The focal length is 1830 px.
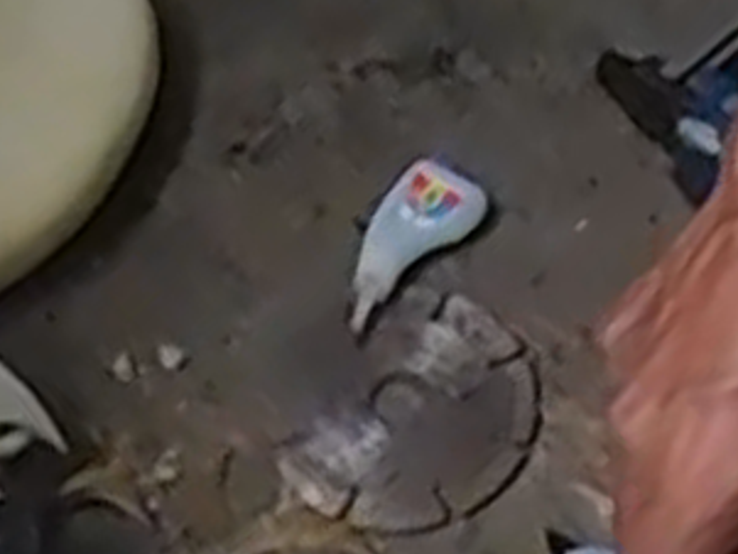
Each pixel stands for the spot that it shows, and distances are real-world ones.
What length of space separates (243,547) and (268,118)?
193mm

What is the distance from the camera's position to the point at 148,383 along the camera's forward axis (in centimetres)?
69.1

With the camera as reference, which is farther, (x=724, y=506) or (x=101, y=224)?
(x=101, y=224)

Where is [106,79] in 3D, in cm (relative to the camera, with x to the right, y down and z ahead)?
(-10.4, -7.8, 72.3)

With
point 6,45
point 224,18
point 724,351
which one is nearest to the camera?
point 724,351

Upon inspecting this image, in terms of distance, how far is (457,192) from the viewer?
72.1cm

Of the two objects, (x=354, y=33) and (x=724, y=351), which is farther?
(x=354, y=33)

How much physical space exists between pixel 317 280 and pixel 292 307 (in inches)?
0.59

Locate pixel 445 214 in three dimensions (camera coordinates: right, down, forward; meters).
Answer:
(0.030, -0.024, 0.717)

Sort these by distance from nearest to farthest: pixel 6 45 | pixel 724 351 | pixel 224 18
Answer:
pixel 724 351 < pixel 6 45 < pixel 224 18

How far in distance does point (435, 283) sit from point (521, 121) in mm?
87

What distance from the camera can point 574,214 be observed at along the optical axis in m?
0.730

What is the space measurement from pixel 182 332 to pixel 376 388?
0.080 m

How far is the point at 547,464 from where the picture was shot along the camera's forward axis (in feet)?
2.195

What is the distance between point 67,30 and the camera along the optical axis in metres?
0.721

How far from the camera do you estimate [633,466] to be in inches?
20.82

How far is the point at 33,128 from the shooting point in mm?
705

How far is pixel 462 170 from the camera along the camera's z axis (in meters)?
0.727

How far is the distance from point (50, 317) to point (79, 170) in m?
0.059

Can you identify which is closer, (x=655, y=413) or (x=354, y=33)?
(x=655, y=413)

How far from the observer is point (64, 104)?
2.338 ft

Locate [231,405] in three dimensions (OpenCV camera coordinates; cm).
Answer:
(-5.2, 4.8, 68.6)

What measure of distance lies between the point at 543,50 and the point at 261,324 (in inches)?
6.85
